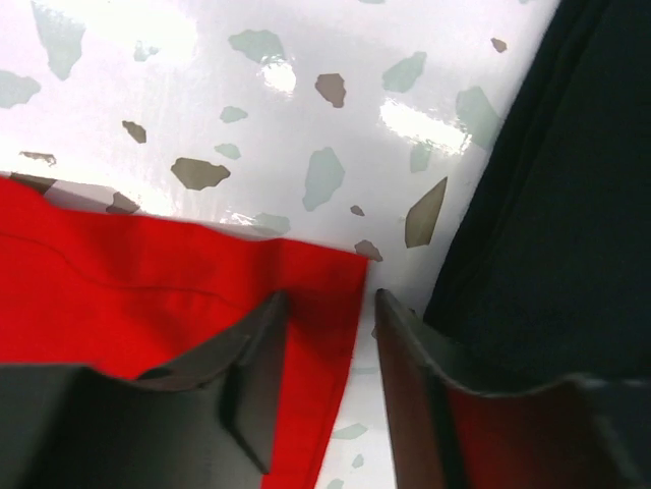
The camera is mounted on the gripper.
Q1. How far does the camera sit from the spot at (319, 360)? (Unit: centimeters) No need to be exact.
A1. Roughly 16 centimeters.

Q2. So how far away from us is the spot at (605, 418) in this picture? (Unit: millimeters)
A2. Close to 31 millimeters.

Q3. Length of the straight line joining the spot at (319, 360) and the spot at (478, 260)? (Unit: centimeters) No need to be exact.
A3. Just about 7 centimeters.

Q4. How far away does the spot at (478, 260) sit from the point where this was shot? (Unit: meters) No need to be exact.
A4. Roughly 0.13 meters from the viewpoint.

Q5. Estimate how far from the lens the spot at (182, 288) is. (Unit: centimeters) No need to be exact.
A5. It's 15 centimeters away.

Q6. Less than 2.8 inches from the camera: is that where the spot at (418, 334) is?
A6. no

